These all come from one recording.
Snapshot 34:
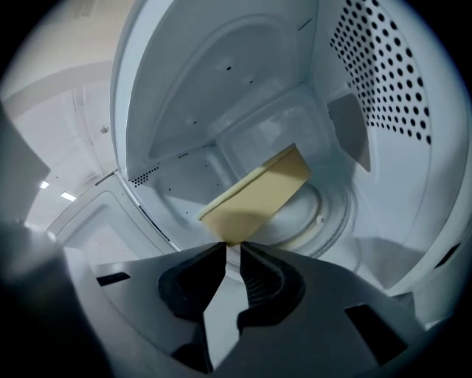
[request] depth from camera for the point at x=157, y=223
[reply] Around 18.4 centimeters.
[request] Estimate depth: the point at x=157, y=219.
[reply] Around 18.7 centimeters.
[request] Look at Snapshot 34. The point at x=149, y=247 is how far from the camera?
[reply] Around 16.6 centimeters.
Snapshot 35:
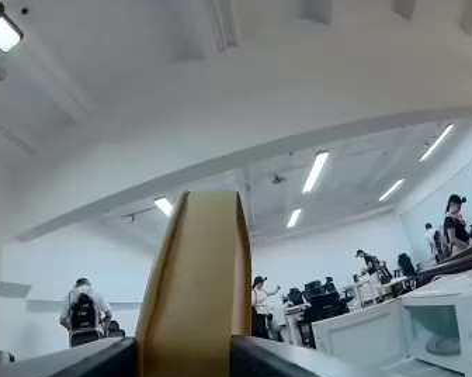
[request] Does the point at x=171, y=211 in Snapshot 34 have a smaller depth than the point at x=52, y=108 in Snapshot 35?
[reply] Yes.
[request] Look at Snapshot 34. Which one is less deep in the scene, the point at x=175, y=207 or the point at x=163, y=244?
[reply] The point at x=163, y=244.
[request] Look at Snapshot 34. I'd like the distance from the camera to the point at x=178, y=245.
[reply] Around 20.5 centimeters.
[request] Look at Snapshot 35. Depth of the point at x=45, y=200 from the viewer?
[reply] Around 162.7 centimeters.
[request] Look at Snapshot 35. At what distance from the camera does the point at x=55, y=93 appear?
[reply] Around 168.7 centimeters.
